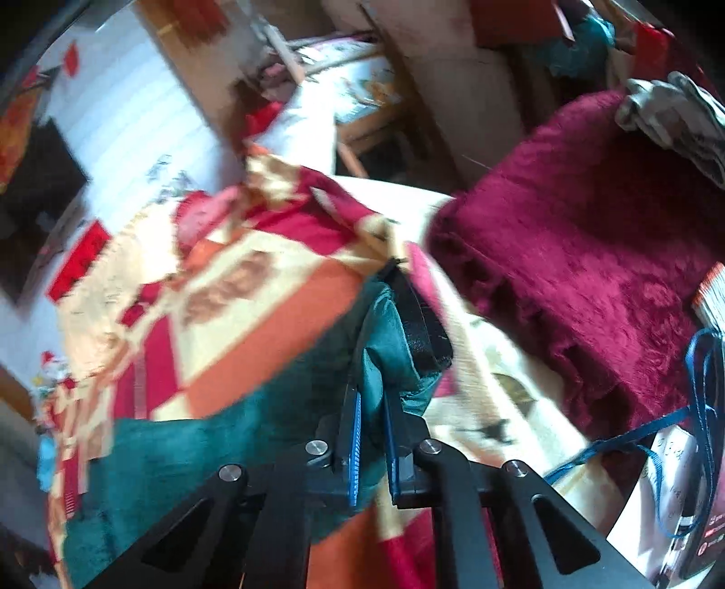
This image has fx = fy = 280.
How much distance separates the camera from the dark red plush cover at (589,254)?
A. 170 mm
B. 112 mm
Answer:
A. 170 mm
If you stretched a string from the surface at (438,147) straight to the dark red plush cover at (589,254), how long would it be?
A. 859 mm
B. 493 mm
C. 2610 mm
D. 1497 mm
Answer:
A. 859 mm
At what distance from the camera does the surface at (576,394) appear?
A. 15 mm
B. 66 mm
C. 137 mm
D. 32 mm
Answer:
C. 137 mm
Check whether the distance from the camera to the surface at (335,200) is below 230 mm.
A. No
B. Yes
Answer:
A. No
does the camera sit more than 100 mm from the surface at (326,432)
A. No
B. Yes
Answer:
A. No
